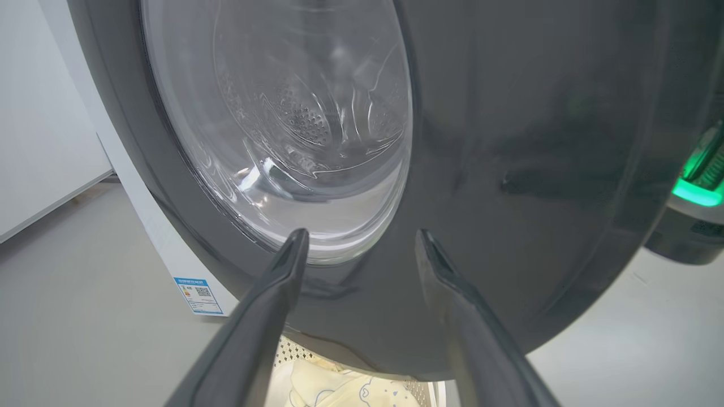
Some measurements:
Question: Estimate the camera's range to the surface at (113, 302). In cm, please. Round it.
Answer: Estimated at 63 centimeters.

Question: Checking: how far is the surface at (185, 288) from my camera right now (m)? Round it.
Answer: The surface at (185, 288) sits about 0.52 meters away.

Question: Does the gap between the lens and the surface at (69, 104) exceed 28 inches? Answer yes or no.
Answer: Yes

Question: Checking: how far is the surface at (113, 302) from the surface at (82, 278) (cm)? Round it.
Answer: My estimate is 16 centimeters.

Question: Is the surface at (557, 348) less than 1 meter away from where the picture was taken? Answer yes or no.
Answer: Yes

